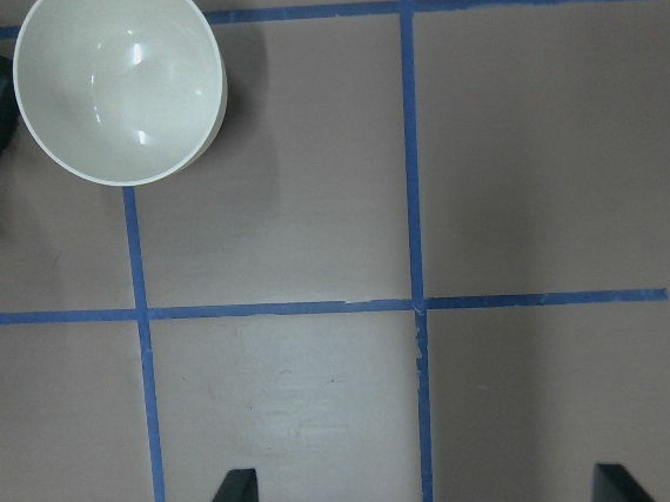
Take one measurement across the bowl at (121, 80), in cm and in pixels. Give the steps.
Real size ≈ 15.2 cm
Edges: (15, 91), (226, 91)
Apparent size = 226 - 15 = 211 px
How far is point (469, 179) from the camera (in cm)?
45.2
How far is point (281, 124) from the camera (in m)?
0.45
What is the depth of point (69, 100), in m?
0.43
